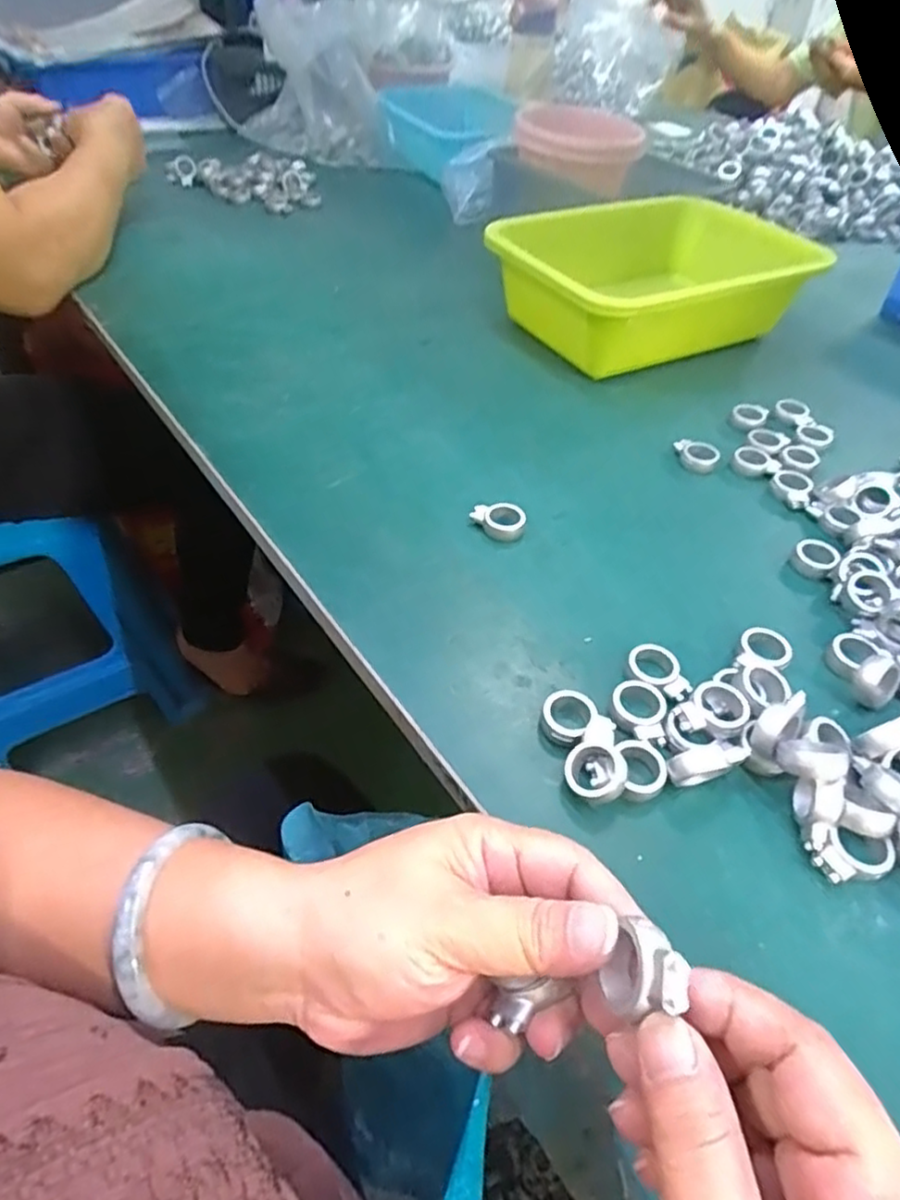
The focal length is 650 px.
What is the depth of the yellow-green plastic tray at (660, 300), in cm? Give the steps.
Edge pixels: (506, 306), (836, 256)
Physical span ~ 30.7 cm
Span in pixels = sqrt((836 - 506)**2 + (306 - 256)**2) = 334 px
Distance from the camera = focal length * physical span / span in pixels = 650 * 30.7 / 334 = 59.7 cm
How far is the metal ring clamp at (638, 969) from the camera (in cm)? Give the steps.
Edge pixels: (637, 916), (637, 1022)
Physical span ~ 3.0 cm
Span in pixels = 1022 - 916 = 106 px
Distance from the camera = focal length * physical span / span in pixels = 650 * 3.0 / 106 = 18.4 cm
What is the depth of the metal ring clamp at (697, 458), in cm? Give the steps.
Edge pixels: (673, 447), (720, 459)
Physical span ~ 3.6 cm
Span in pixels = sqrt((720 - 673)**2 + (459 - 447)**2) = 49 px
Distance from the camera = focal length * physical span / span in pixels = 650 * 3.6 / 49 = 47.8 cm
